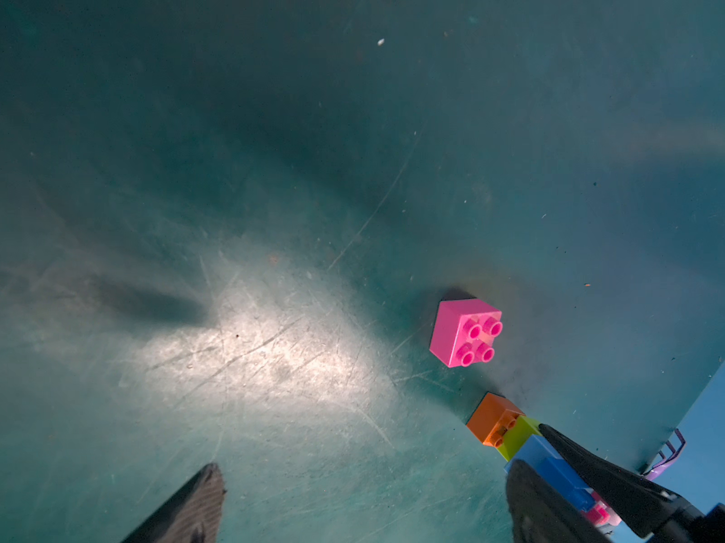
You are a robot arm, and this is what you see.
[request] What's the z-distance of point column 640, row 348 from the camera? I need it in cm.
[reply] 33.0 centimetres.
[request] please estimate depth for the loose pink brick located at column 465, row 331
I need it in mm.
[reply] 168 millimetres.
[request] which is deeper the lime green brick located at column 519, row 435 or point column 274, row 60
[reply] The lime green brick located at column 519, row 435.
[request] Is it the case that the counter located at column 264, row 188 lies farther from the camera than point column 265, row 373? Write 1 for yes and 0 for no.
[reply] 0
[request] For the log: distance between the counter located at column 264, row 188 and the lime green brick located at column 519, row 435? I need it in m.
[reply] 0.225 metres.
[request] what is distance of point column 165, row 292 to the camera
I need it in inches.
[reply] 4.5 inches.
